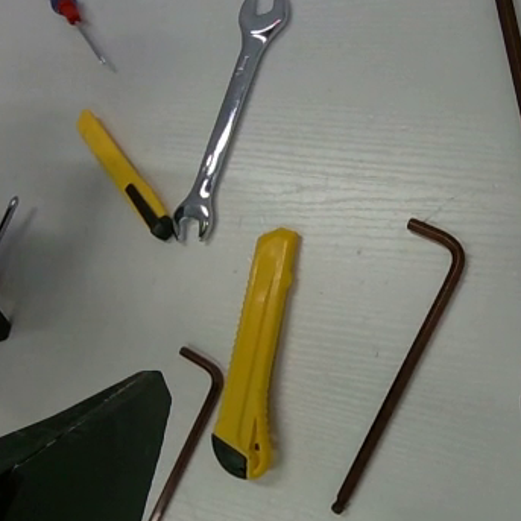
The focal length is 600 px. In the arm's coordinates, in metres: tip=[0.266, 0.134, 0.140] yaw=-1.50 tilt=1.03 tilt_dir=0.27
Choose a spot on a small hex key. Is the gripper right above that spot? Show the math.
Small hex key: at (189, 356)
Spot straight below the gripper: (438, 386)
Gap right in the picture ~ -0.132 m
Gap up in the picture ~ 0.016 m
Picture right, in the arm's axes = (cos(yaw), sin(yaw)) = (cos(-1.50), sin(-1.50)) = (0.071, -0.997)
Picture up, in the arm's axes = (-sin(yaw), cos(yaw)) = (0.997, 0.071)
Move = gap right * picture right + gap up * picture up = -0.132 * (0.071, -0.997) + 0.016 * (0.997, 0.071) = (0.007, 0.133) m
Target = tip + move = (0.266, 0.134) + (0.007, 0.133) = (0.273, 0.267) m
Distance to move = sqrt(0.007**2 + 0.133**2) = 0.133 m
Lined up (within 0.02 m)? 0.133 >= 0.02, so no
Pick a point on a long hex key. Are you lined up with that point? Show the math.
Long hex key: at (415, 227)
Spot straight below the gripper: (438, 386)
Gap right in the picture ~ -0.009 m
Gap up in the picture ~ 0.077 m
Picture right, in the arm's axes = (cos(yaw), sin(yaw)) = (cos(-1.50), sin(-1.50)) = (0.071, -0.997)
Picture up, in the arm's axes = (-sin(yaw), cos(yaw)) = (0.997, 0.071)
Move = gap right * picture right + gap up * picture up = -0.009 * (0.071, -0.997) + 0.077 * (0.997, 0.071) = (0.076, 0.014) m
Target = tip + move = (0.266, 0.134) + (0.076, 0.014) = (0.342, 0.148) m
Distance to move = sqrt(0.076**2 + 0.014**2) = 0.077 m
Lined up (within 0.02 m)? 0.077 >= 0.02, so no
